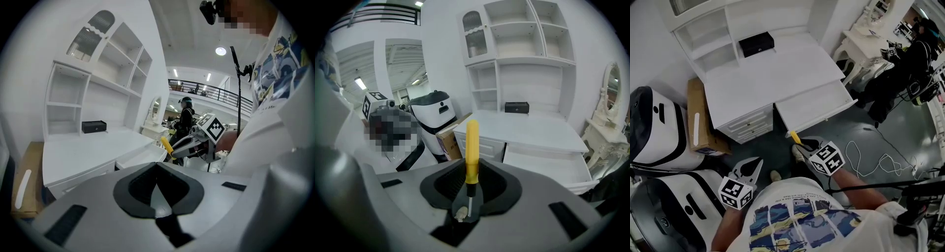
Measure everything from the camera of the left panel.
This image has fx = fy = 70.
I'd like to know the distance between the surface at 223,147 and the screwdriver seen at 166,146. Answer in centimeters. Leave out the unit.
21.3

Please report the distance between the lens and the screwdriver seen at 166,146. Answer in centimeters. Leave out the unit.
24.2

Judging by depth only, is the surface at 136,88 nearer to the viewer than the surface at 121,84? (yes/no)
No.

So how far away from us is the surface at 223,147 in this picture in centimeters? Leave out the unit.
21.1

